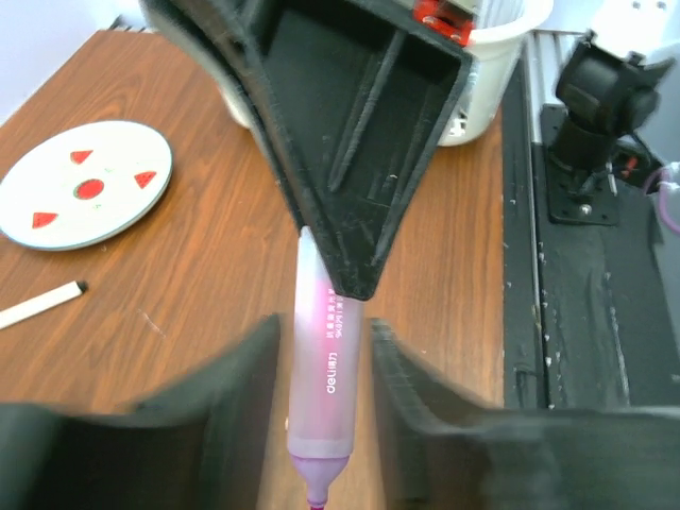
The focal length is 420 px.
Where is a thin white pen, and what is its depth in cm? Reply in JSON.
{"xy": [36, 305], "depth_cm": 41.5}
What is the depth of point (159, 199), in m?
0.49
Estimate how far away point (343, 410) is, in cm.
13.6
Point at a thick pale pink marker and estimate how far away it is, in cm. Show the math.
Pixel: (329, 319)
Endpoints: (293, 367), (357, 370)
Size in the image = √((357 − 293)² + (370 − 367)²) = 64 px
Real size ≈ 2.1 cm
Distance from the camera = focal length × real size / size in the image = 420 × 2.1 / 64 = 13.8 cm
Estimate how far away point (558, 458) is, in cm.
3.1
